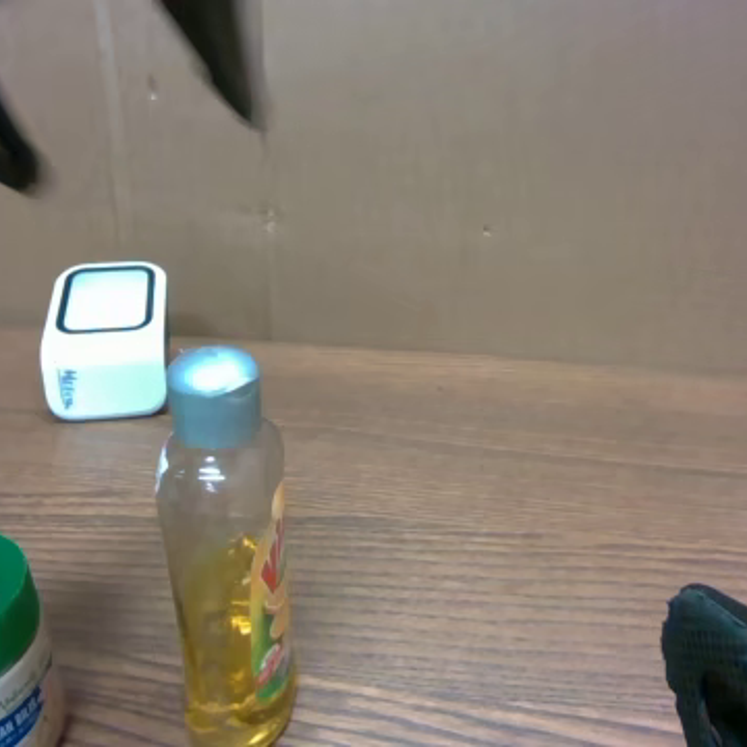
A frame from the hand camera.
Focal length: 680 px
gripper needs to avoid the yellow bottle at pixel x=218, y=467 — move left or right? right
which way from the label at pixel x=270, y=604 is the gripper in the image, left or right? right
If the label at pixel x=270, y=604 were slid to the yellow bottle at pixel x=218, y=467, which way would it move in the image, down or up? up
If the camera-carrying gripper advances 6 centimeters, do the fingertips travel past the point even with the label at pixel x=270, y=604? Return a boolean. false
